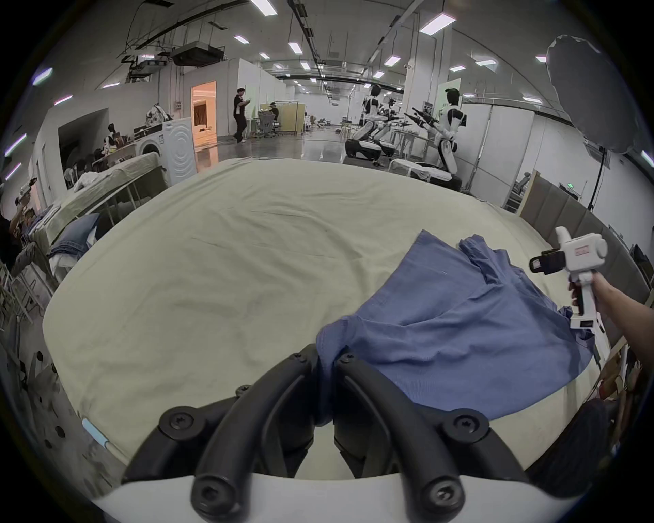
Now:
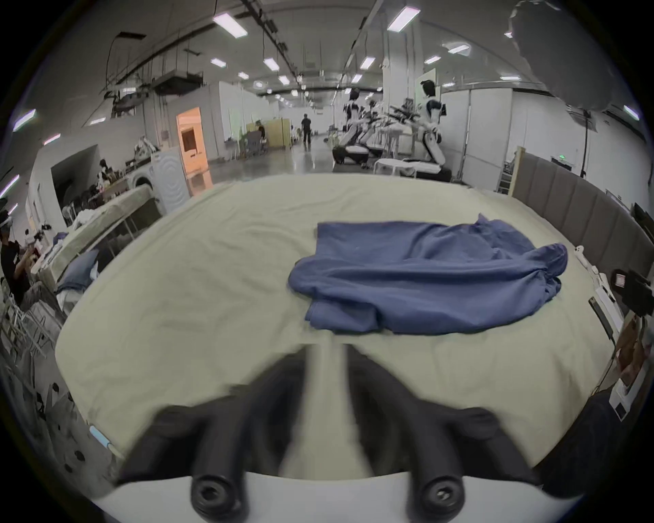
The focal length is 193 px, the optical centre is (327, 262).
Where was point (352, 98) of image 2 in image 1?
[372, 94]
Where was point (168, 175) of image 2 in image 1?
[178, 145]
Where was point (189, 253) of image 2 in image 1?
[207, 226]
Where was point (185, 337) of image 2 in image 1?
[206, 322]
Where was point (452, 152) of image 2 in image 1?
[464, 163]
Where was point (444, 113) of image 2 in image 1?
[463, 124]
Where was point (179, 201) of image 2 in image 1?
[186, 173]
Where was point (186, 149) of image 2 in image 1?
[196, 123]
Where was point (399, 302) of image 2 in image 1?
[436, 302]
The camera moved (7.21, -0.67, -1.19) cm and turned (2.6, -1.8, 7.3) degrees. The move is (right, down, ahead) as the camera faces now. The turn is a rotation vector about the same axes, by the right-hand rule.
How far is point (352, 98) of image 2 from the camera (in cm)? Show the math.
Same point in image 1: (372, 94)
Lens distortion: too large to triangulate
Depth ≈ 285.5 cm
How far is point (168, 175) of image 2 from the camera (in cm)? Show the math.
Same point in image 1: (178, 145)
Lens distortion: too large to triangulate
Depth ≈ 170.1 cm
